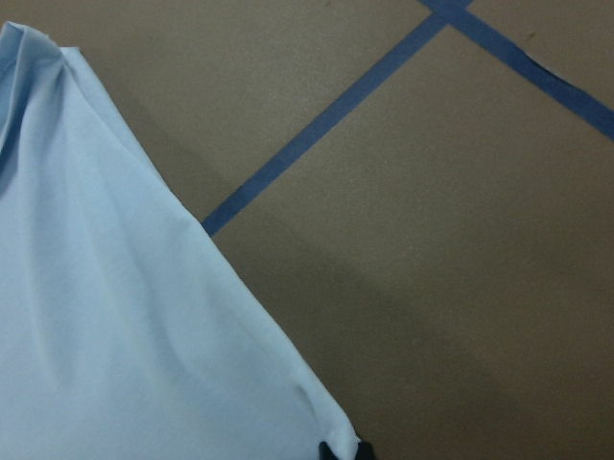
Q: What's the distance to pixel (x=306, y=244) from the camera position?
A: I'd say 199 millimeters.
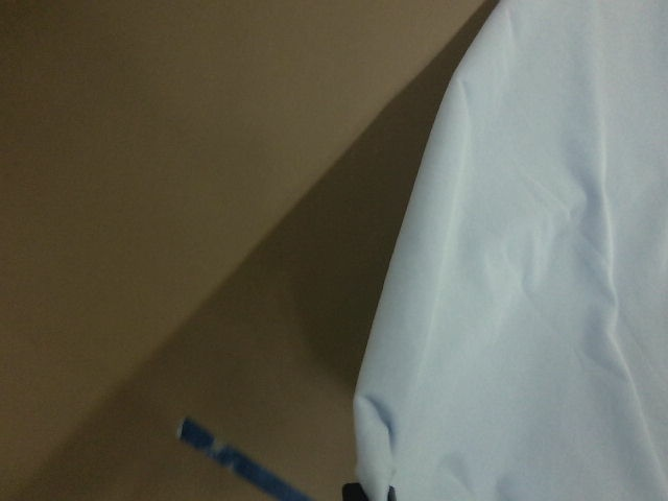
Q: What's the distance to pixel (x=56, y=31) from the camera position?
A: I'd say 228 millimeters.
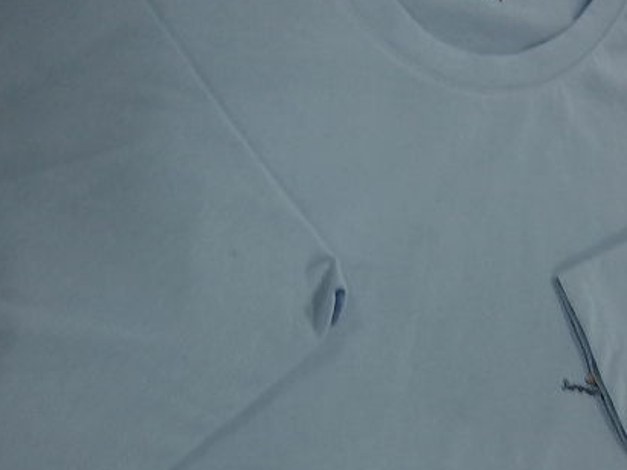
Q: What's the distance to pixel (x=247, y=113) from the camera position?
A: I'd say 299 millimeters.
